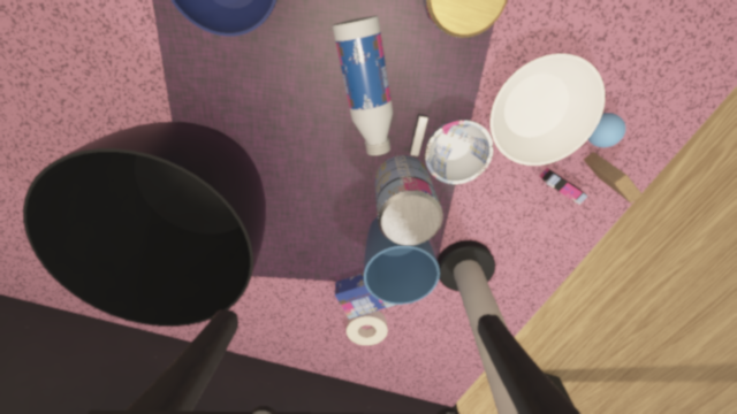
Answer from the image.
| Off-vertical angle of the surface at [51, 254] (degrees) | 0 |
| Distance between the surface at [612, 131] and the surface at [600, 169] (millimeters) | 51 |
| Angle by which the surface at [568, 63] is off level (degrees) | 54 |
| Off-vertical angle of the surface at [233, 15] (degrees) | 54 |
